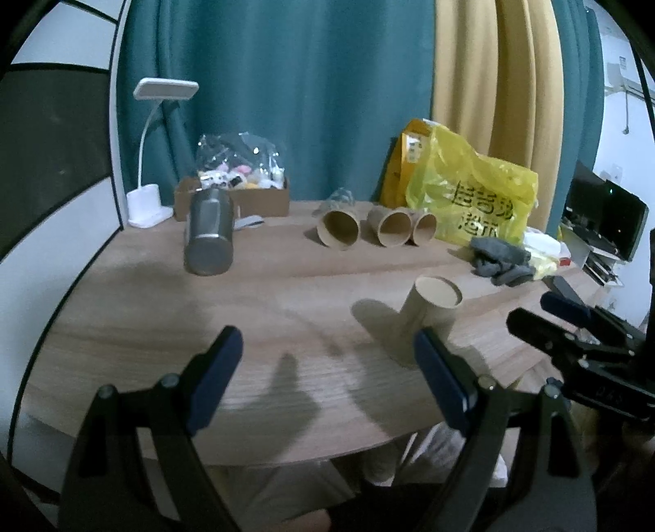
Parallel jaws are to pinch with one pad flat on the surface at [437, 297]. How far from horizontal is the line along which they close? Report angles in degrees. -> 87
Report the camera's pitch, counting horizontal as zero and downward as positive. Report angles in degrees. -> 33
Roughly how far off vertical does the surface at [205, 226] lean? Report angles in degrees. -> 79
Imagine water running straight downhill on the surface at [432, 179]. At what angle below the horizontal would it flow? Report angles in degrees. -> 81
